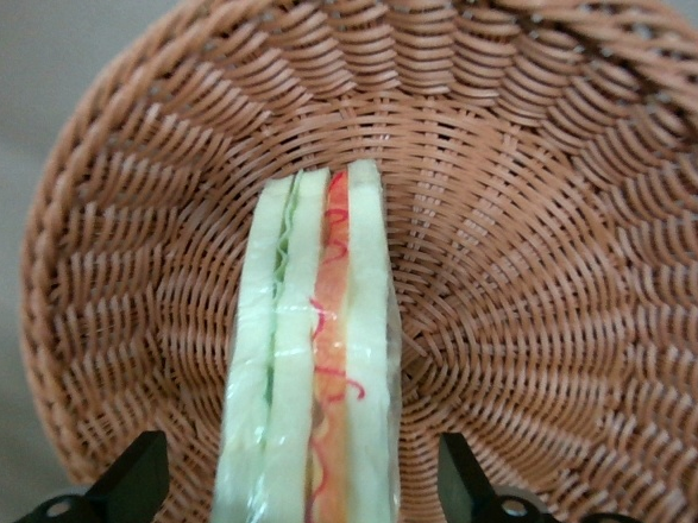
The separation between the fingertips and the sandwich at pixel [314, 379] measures 40 mm.
